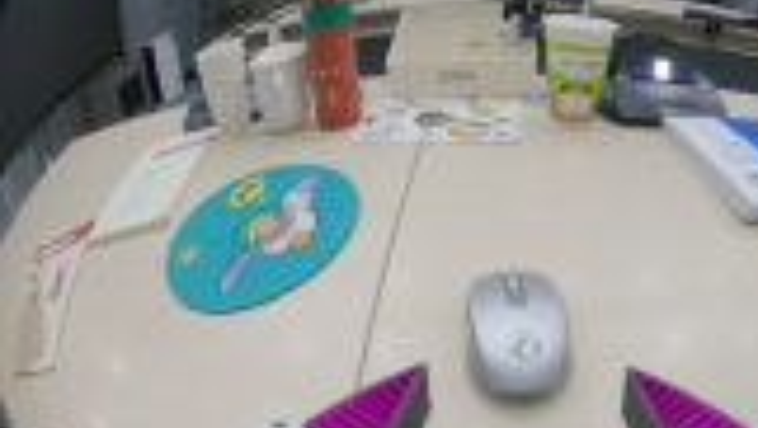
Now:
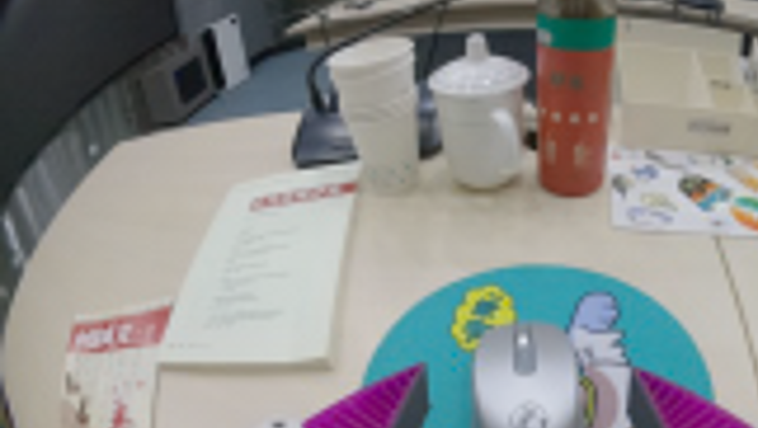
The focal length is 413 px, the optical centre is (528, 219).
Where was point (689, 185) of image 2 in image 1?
[423, 116]
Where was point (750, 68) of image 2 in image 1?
[508, 28]
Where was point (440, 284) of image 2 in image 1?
[233, 179]
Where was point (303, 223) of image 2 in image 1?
[178, 159]
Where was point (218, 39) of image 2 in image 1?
[157, 55]
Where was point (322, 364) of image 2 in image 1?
[163, 221]
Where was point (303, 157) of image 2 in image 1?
[190, 126]
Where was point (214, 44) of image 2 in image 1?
[153, 59]
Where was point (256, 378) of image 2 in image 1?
[133, 237]
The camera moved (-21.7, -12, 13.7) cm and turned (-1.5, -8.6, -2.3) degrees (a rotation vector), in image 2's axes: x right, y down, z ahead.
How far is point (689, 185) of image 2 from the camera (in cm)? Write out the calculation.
In image 1: (423, 116)
Lens distortion: too large to triangulate
Depth ≈ 40.0 cm
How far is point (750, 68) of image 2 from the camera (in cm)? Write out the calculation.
In image 1: (508, 28)
Lens distortion: too large to triangulate
Depth ≈ 44.7 cm
